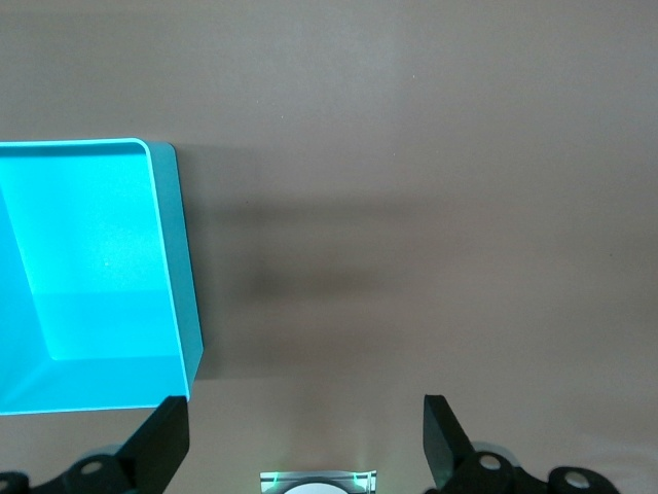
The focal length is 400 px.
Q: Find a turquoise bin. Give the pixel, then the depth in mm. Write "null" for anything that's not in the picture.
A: <176, 268>, 476 millimetres
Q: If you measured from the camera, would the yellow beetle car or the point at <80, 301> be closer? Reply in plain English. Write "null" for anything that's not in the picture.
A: null
